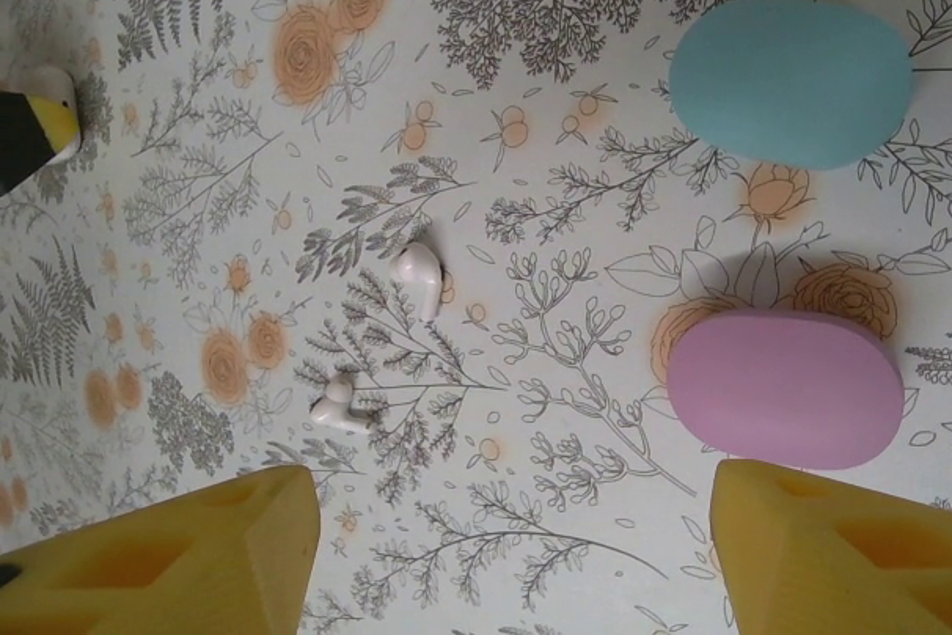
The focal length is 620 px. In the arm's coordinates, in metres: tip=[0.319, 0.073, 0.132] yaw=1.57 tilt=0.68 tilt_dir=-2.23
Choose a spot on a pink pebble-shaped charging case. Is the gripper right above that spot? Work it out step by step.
Pink pebble-shaped charging case: pixel (801, 390)
Going straight down, the gripper lands at: (693, 368)
Error right in the image ≈ 0.028 m
Error up in the image ≈ -0.003 m
Image right, in the arm's axes = (cos(yaw), sin(yaw)) = (cos(1.57), sin(1.57)) = (0.001, 1.000)
Image up, in the arm's axes = (-sin(yaw), cos(yaw)) = (-1.000, 0.001)
Move = error right · image right + error up · image up = 0.028 · (0.001, 1.000) + (-0.003) · (-1.000, 0.001) = (0.003, 0.028) m
Target = tip + move = (0.319, 0.073) + (0.003, 0.028) = (0.322, 0.101) m
Length of the move = √(0.003² + 0.028²) = 0.028 m
Lined up (within 0.02 m)? 0.028 ≥ 0.02, so no
